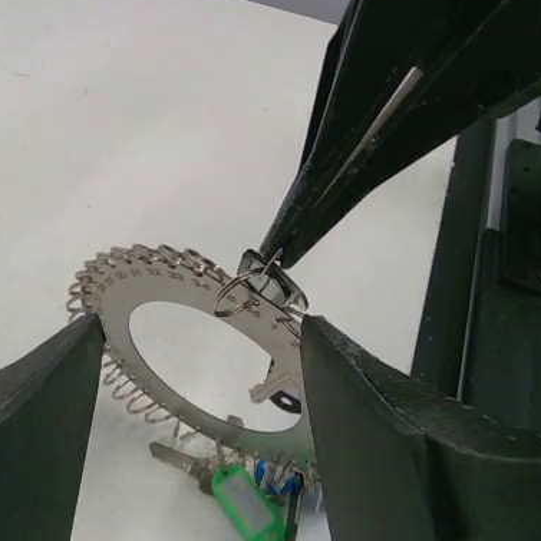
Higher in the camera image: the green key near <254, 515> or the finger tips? the finger tips
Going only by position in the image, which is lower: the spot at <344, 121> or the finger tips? the finger tips
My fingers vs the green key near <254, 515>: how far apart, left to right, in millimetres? right by 27
